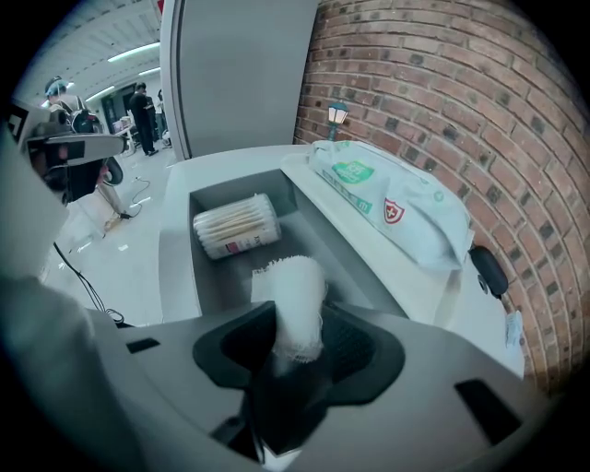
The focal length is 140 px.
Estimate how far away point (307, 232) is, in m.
0.191
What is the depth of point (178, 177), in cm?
26.2
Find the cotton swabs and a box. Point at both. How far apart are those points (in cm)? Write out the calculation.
Cotton swabs: at (236, 226), depth ≈ 12.5 cm
Box: at (175, 263), depth ≈ 14.0 cm
Difference in the image plane ≈ 10.3 cm
Depth difference = 14.0 - 12.5 = 1.5 cm
Distance = √(difference in the image plane² + depth difference²) = √(10.3² + 1.5²) = 10.4 cm
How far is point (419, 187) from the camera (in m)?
0.079
